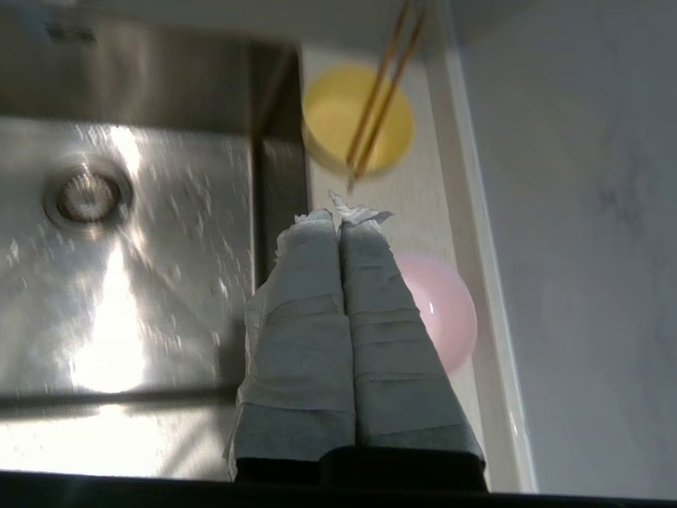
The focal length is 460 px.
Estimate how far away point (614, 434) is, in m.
0.35
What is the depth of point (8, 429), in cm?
52.1
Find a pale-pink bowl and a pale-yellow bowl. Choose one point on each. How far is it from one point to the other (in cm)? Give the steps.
Pale-pink bowl: at (443, 310), depth ≈ 44.4 cm
Pale-yellow bowl: at (353, 116), depth ≈ 50.5 cm
Difference across the image ≈ 22.4 cm
Depth difference = 50.5 − 44.4 = 6.1 cm
Distance = √(difference across the image² + depth difference²) = √(22.4² + 6.1²) = 23.2 cm
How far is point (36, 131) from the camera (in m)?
0.64
